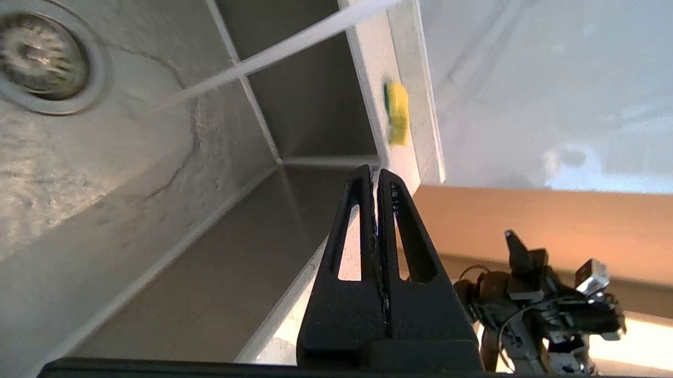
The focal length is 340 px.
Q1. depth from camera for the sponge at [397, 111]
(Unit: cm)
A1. 51.1

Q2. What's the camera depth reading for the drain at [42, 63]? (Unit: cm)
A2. 35.6

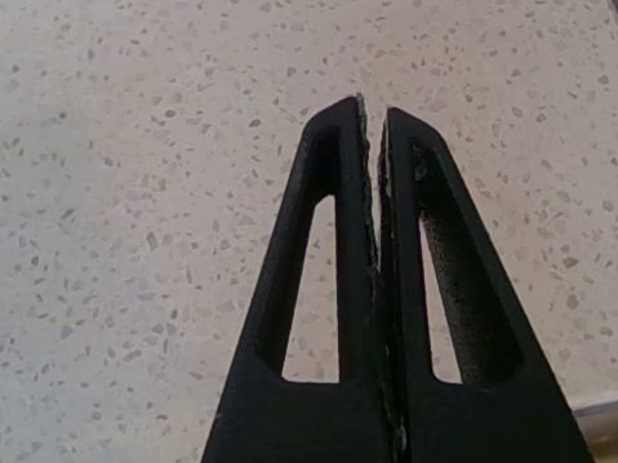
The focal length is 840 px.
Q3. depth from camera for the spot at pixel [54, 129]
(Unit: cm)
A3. 29.2

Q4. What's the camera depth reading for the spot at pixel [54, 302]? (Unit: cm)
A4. 27.3

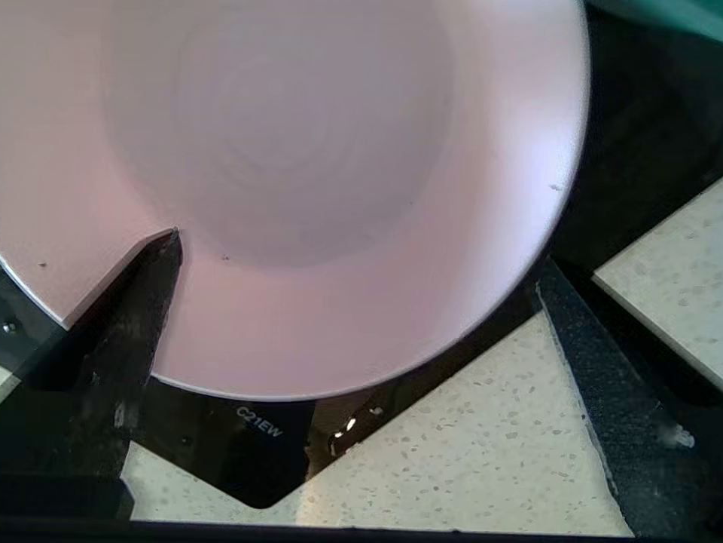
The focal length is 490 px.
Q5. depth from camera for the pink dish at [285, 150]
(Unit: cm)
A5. 13.7

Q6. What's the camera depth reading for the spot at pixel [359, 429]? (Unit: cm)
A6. 20.5

